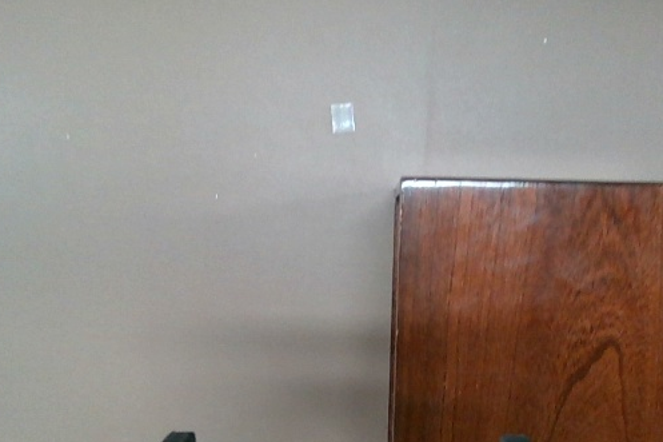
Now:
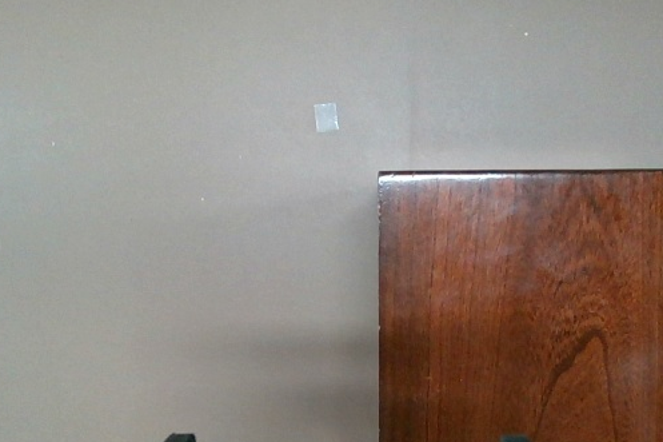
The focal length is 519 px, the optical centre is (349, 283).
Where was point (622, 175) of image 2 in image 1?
[643, 188]
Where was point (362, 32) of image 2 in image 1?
[381, 34]
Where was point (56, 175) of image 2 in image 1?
[71, 168]
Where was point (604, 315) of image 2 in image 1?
[621, 326]
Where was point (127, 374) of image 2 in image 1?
[137, 369]
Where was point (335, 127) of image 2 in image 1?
[351, 128]
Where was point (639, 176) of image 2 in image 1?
[660, 190]
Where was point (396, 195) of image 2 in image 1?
[419, 201]
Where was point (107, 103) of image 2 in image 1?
[123, 98]
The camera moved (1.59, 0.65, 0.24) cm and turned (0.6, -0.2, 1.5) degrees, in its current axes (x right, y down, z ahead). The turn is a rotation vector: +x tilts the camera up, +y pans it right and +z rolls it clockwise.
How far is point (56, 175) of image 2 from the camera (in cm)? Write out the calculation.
Match in image 1: (71, 168)
Lens distortion: small
With the camera's turn undone = (71, 168) rotated by (-0.6, 0.2, -1.5) degrees = (71, 181)
Parallax in x = 71 - 56 = 15 px
Pixels from centre = 71 - 349 = -278 px
Depth = (focal length · move right - pixels from centre · move ahead) / parallax = (519 · 1.59 - (-278) · 0.24) / 15 = (825.21 - (-66.72)) / 15 = 891.93 / 15 = 59.5 cm
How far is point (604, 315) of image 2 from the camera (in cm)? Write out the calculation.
Match in image 1: (621, 326)
Lens distortion: small
With the camera's turn undone = (621, 326) rotated by (-0.6, 0.2, -1.5) degrees = (625, 324)
Parallax in x = 625 - 604 = 21 px
Pixels from centre = 625 - 349 = 276 px
Depth = (focal length · move right - pixels from centre · move ahead) / parallax = (519 · 1.59 - 276 · 0.24) / 21 = (825.21 - 66.24) / 21 = 758.97 / 21 = 36.1 cm
